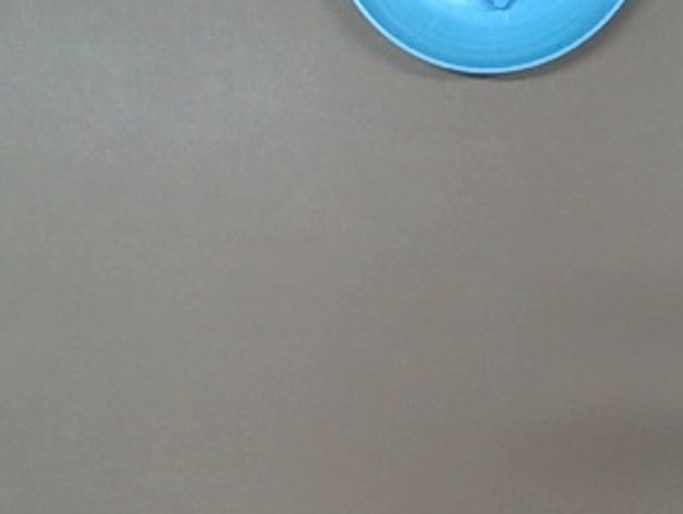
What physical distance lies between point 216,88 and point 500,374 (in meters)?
0.263

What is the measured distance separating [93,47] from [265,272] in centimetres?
18.1

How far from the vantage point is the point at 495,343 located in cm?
61.6

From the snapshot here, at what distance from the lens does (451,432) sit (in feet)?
2.051

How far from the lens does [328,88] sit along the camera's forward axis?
0.616 meters

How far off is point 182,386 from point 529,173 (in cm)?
27.2

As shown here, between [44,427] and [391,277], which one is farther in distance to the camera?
[44,427]

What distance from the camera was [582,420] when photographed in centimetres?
61.3

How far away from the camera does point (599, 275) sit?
603mm

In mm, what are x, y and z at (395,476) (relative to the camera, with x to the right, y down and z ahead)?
(38, 150, 633)

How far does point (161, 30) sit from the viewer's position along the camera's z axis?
62.7cm

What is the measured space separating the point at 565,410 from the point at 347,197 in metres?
0.203

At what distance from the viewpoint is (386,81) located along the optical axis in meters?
0.611

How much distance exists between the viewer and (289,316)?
63.3cm

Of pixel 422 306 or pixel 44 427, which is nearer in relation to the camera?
pixel 422 306

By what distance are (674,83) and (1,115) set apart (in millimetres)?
437

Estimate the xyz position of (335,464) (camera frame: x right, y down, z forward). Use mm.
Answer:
(-3, 142, 638)

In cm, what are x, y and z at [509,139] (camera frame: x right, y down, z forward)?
(10.9, -7.5, 60.3)

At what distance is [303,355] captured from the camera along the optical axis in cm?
63.4

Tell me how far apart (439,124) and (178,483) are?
30.2cm
